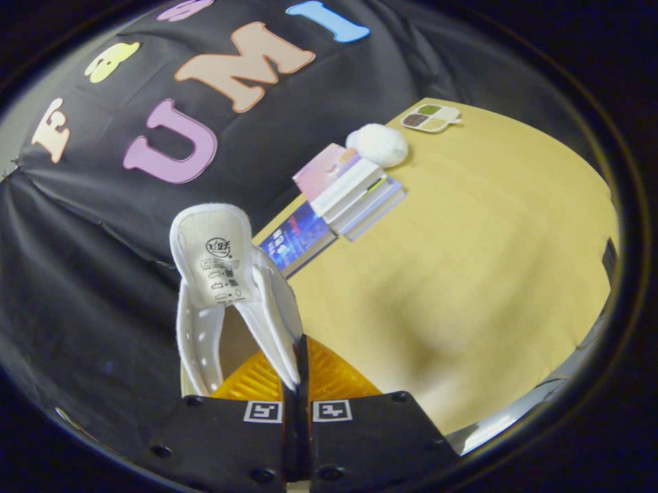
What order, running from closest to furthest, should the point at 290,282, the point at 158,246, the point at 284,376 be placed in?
the point at 284,376 < the point at 290,282 < the point at 158,246

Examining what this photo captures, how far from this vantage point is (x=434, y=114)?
51.2cm

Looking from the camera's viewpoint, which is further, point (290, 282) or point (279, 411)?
point (290, 282)

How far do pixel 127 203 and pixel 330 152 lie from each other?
764 millimetres

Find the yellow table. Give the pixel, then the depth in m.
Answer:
[490, 274], 0.276 m

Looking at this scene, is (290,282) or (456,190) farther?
(290,282)

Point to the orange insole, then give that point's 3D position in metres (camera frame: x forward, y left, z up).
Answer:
(332, 376), at (0.093, -0.004, -0.073)

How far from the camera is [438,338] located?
10.70 inches

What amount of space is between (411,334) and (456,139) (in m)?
0.54

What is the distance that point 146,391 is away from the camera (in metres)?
0.40

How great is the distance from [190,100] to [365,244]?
28.27 inches

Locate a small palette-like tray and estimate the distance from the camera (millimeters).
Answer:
(432, 118), 512 millimeters

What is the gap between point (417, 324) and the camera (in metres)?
0.30

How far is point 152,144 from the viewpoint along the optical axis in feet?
1.64

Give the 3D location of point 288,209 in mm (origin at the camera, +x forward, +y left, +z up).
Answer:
(718, 131, 138)

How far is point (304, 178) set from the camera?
558mm

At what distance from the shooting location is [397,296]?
13.85 inches

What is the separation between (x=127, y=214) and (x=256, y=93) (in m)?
0.70

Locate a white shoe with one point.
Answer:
[226, 294]

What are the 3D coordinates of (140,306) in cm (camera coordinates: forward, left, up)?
(59.8, 69.9, -25.7)

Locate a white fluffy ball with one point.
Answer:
(379, 145)

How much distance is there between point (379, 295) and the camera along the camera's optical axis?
1.216 feet
